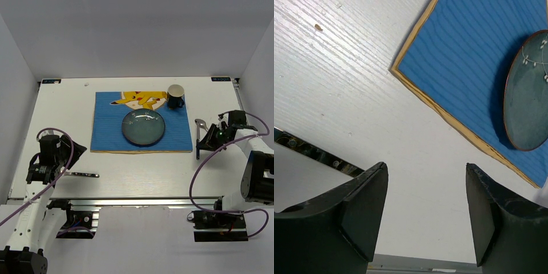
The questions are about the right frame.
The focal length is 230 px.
sideways move to the plate at (536, 87) (centimetres; positive means right): +20
the plate at (536, 87) depth (centimetres): 43
